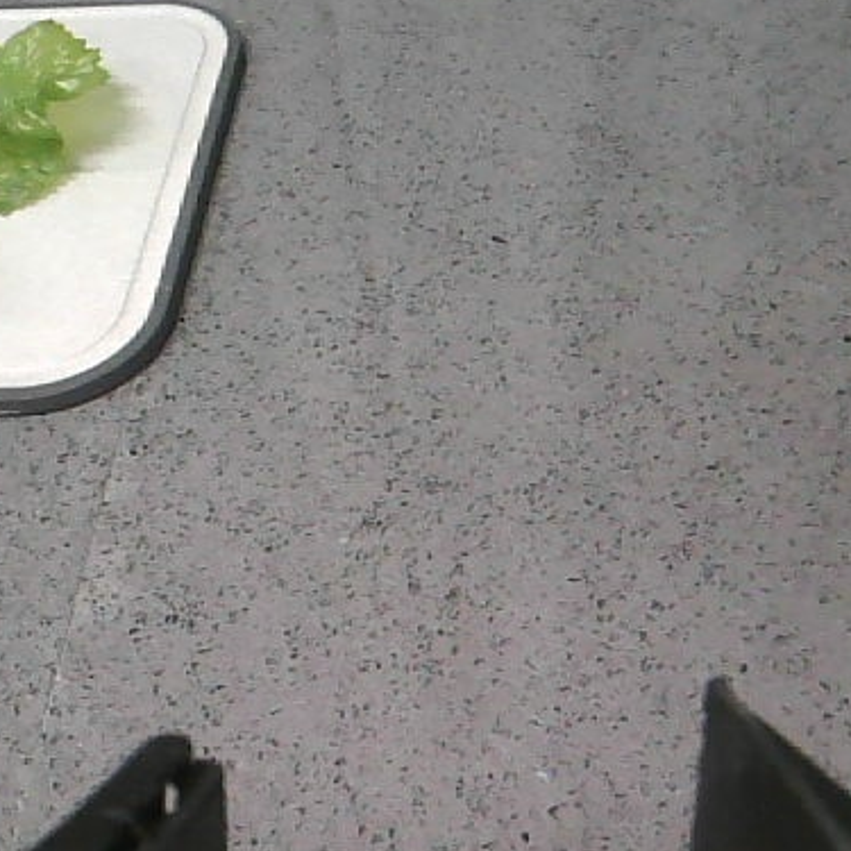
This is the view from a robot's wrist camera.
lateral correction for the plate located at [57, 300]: 5.3 inches to the left
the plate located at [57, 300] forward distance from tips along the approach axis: 11.5 inches
